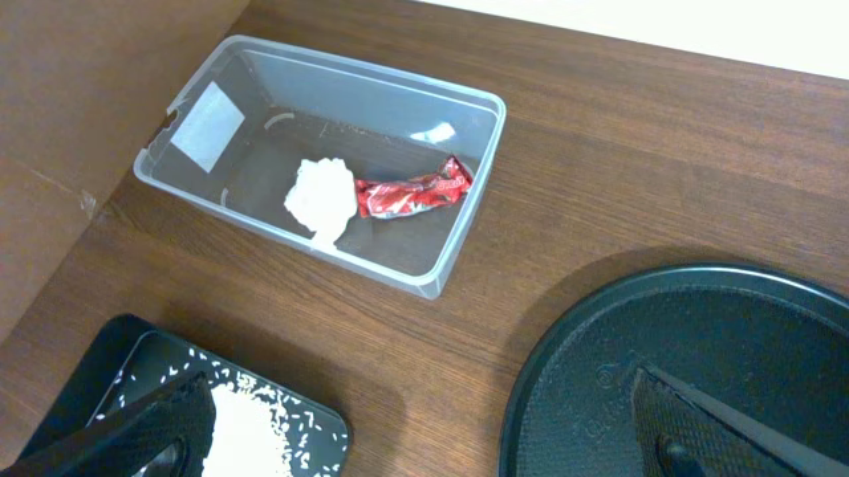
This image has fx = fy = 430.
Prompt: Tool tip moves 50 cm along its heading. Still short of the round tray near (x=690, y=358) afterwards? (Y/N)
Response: N

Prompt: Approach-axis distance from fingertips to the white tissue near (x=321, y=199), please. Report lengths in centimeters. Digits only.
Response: 34.6

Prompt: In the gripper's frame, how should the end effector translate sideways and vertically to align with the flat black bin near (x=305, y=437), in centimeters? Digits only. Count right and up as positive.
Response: (-10.6, -25.2)

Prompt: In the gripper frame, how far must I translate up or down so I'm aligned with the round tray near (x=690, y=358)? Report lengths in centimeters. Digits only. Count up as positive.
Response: -17.8

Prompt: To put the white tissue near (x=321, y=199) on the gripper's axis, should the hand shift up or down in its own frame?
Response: down

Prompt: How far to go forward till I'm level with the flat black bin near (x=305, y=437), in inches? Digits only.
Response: 7.6

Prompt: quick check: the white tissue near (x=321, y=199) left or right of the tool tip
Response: left

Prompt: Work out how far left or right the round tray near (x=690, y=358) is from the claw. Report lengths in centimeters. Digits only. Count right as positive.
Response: 22.5

